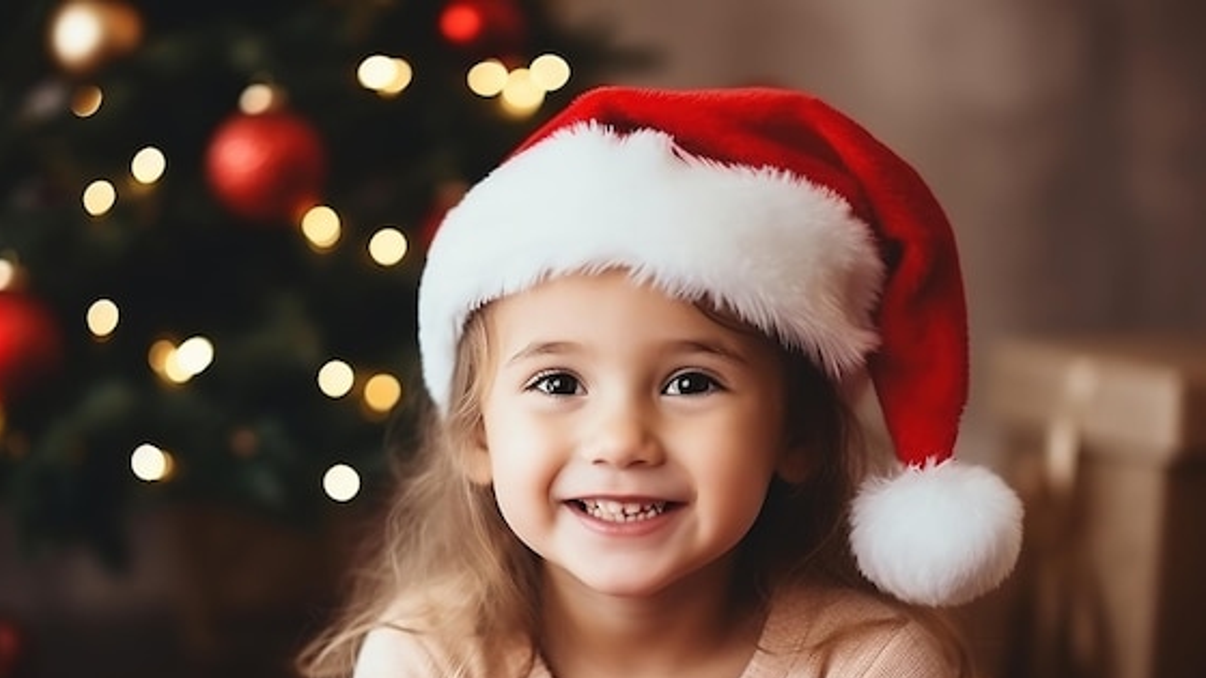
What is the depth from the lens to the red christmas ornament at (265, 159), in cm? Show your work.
Opposite edges: (204, 164), (325, 164)
Real size across the line of sight ≈ 13.4 cm
Apparent size = 325 - 204 = 121 px
Focal length ≈ 1970 px
Depth = focal length × real size / apparent size = 1970 × 13.4 / 121 = 218.2 cm
